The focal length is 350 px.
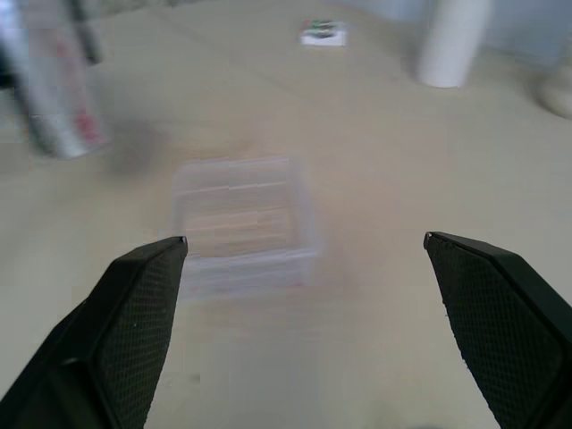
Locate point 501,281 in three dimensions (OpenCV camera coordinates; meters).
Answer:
(0.044, 0.014, 0.069)

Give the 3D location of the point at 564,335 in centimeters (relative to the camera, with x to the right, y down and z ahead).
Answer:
(4.7, 2.0, 5.7)

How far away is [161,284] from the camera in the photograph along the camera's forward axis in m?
0.081

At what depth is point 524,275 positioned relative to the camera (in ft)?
0.226

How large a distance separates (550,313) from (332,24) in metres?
0.668

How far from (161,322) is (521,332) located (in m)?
0.073

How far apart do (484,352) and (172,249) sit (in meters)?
0.076

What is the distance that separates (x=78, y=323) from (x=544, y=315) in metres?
0.080

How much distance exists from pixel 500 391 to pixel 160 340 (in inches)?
2.82

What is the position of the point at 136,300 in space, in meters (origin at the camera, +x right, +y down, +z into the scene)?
(-0.027, 0.017, 0.068)

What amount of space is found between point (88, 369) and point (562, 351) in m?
0.075

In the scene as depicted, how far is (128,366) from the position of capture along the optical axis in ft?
0.209

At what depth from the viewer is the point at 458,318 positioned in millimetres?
85

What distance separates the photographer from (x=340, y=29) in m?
0.613

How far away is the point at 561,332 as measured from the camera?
2.25 inches

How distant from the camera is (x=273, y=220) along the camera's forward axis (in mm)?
298

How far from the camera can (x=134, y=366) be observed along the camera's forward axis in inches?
2.59

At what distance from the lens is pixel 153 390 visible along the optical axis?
75 mm
